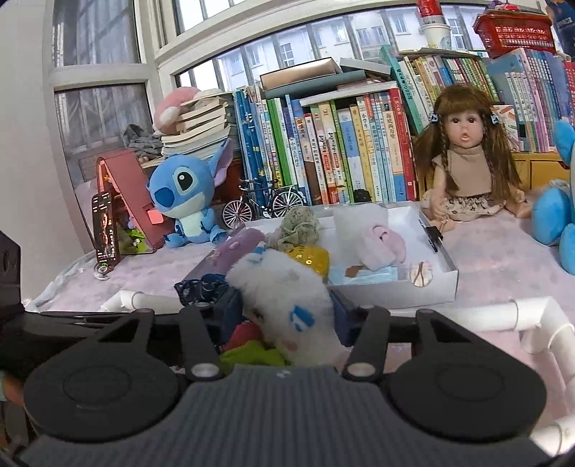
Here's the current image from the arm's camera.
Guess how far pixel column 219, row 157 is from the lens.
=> 50.4 centimetres
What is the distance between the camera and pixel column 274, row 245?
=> 35.7 centimetres
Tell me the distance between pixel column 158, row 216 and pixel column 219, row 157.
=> 19.9 centimetres
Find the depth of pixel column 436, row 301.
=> 21.5 centimetres
